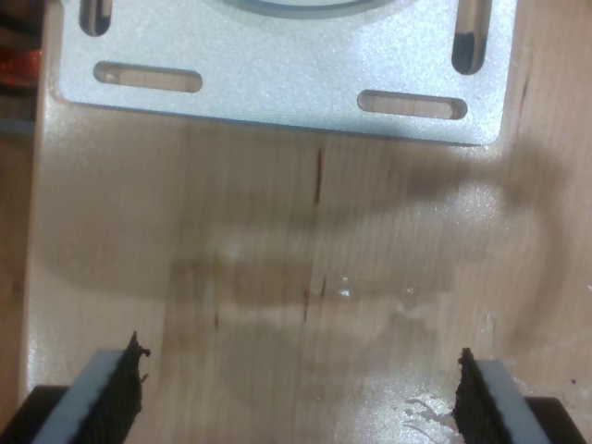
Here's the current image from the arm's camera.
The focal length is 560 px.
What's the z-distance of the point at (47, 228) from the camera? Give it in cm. about 17.0 centimetres
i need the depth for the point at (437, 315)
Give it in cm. about 17.3 centimetres
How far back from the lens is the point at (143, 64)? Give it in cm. about 16.0 centimetres
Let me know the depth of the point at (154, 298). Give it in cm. about 17.2 centimetres
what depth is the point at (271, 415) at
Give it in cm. about 17.6 centimetres
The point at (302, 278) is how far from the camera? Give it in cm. about 17.1 centimetres
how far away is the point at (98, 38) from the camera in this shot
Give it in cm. about 15.9 centimetres
